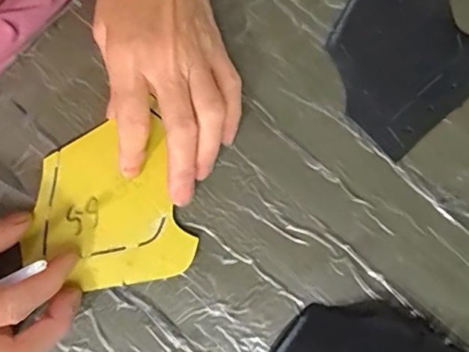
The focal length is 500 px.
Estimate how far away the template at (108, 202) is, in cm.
30.4
